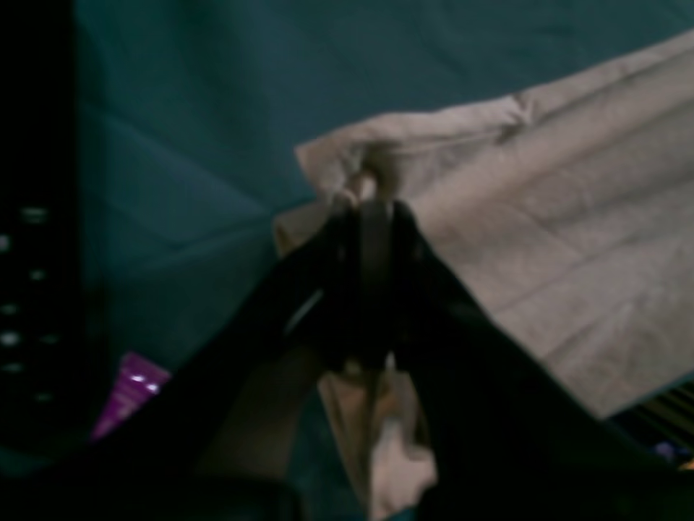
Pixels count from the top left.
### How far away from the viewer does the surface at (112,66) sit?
about 13.8 centimetres

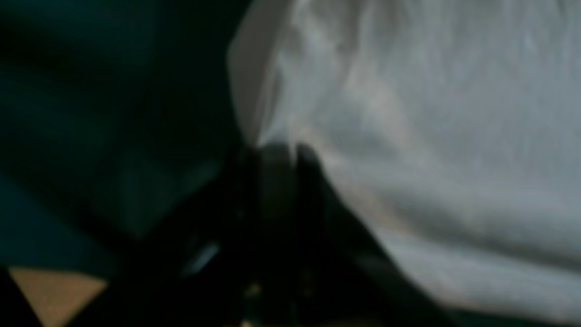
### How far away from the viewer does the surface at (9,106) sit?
about 13.0 centimetres

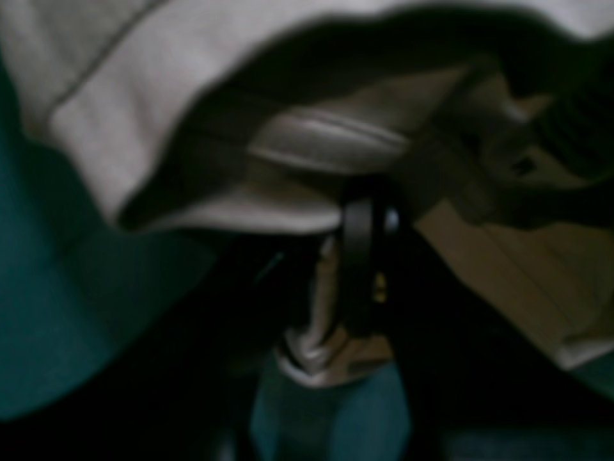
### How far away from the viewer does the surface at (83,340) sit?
about 12.1 centimetres

